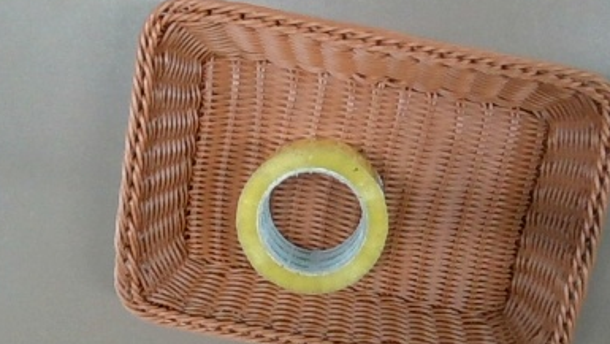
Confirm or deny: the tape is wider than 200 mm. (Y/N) N
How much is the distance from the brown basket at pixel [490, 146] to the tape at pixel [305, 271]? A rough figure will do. approx. 175 mm
